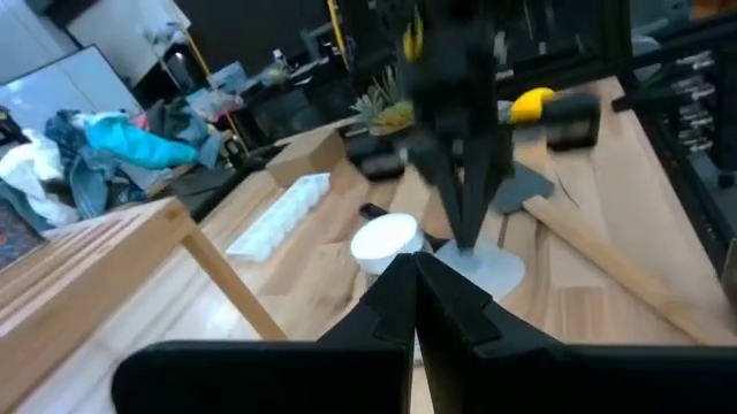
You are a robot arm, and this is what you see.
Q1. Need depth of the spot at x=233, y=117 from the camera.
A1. 234.3cm.

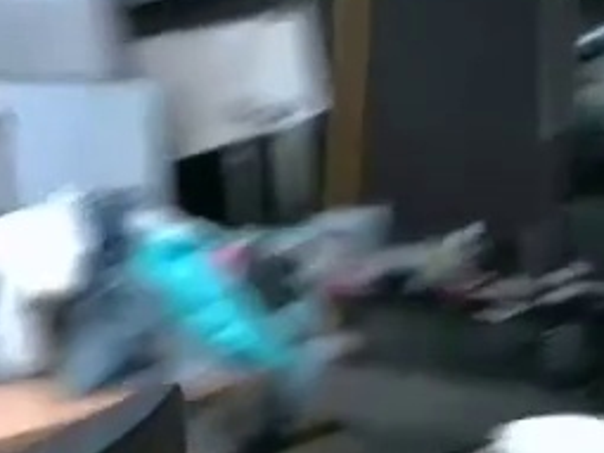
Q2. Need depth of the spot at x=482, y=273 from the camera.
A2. 247.8cm.

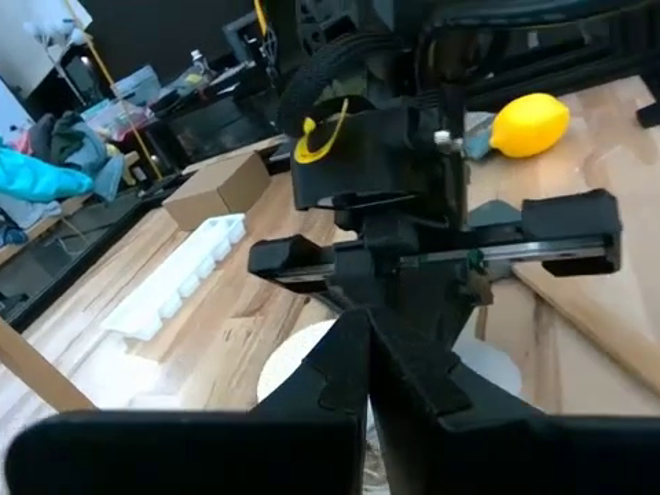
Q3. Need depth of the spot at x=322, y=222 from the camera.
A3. 47.1cm.

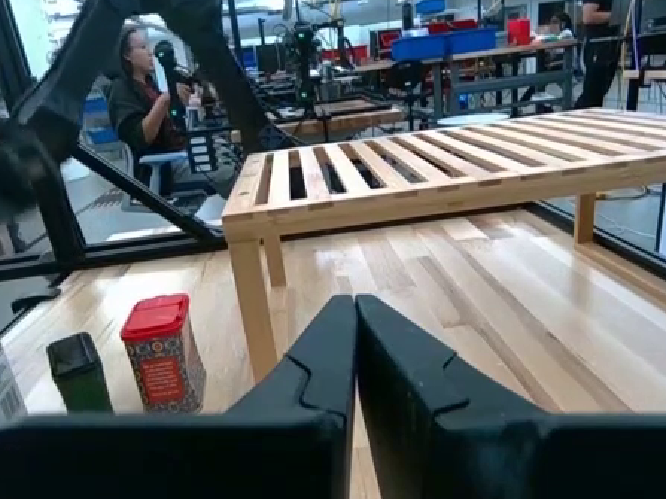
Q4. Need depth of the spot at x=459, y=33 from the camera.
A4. 387.0cm.

